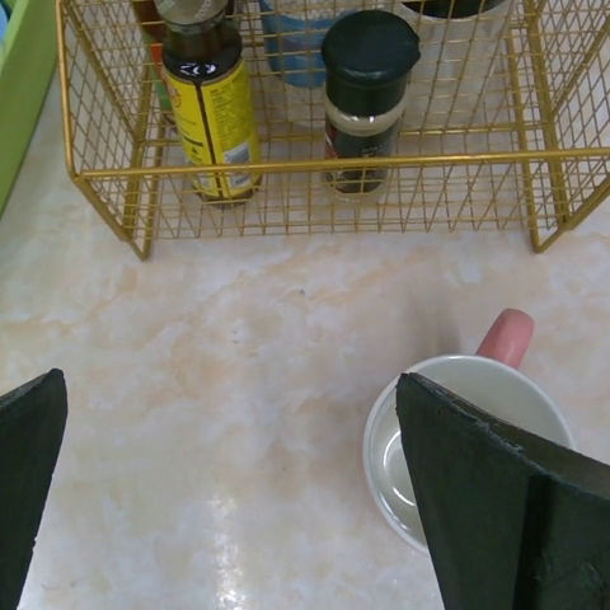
Input: Which way should the wrist shift in the image, left or right, to go from hovering above the small black-capped jar at x=369, y=43 to hovering above the mug at x=481, y=378?
Output: Right.
Input: Would the small black-capped jar at x=369, y=43 have to shift left in the image to move horizontally toward the mug at x=481, y=378?
Output: No.
